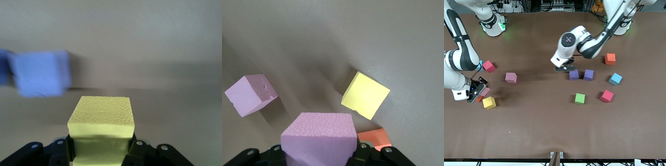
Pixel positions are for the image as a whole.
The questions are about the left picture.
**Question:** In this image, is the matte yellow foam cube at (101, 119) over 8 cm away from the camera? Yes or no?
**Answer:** Yes

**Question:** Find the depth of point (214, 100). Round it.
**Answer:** Approx. 0.28 m

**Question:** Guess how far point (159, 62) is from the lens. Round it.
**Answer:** Approx. 0.25 m

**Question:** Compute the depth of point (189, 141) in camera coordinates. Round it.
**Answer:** Approx. 0.31 m

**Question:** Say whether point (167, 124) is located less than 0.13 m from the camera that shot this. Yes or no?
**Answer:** No

